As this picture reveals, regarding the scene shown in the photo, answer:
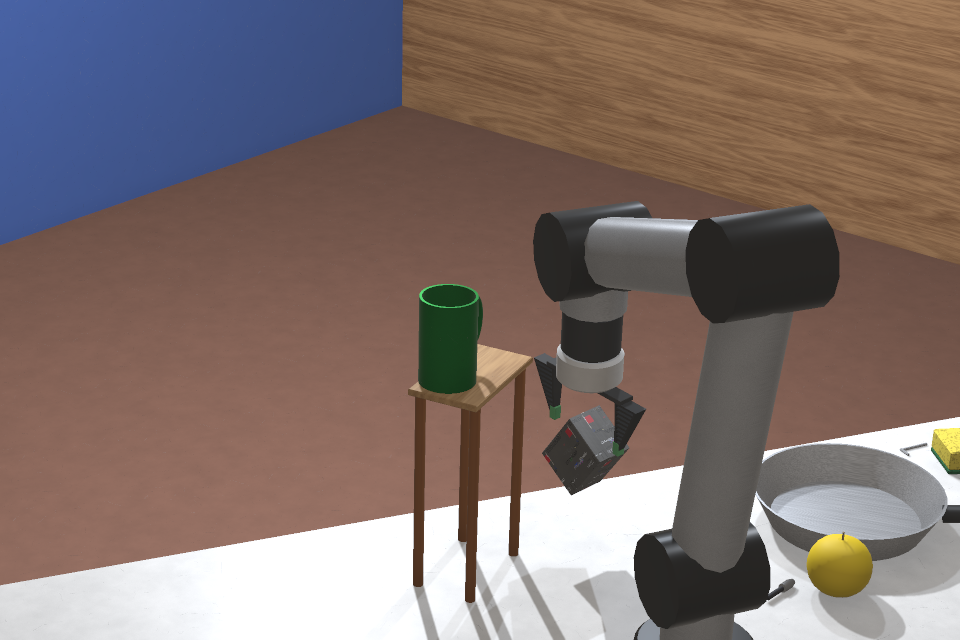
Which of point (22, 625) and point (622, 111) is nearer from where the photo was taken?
point (22, 625)

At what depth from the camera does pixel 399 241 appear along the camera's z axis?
5337 millimetres

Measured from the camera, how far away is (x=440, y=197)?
5.66 meters

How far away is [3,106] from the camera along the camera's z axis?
16.769 feet

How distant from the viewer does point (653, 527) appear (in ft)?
7.65

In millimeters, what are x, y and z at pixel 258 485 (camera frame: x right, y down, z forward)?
(-476, 356, 4061)

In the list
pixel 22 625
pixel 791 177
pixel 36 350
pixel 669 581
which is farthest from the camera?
pixel 791 177

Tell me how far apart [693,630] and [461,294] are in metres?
0.44

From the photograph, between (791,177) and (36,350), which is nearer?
(36,350)

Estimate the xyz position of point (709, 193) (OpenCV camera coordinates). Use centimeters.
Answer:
(69.9, -38.5, 575.1)

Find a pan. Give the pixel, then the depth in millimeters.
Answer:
(851,497), 2405 millimeters

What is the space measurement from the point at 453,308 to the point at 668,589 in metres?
0.38

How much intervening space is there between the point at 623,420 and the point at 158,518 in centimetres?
196.9

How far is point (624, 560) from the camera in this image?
7.419ft

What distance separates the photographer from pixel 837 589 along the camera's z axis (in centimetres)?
216.9

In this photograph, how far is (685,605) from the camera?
6.402ft

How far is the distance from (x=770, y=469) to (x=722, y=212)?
3261 millimetres

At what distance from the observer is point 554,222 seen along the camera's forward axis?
208.6 centimetres
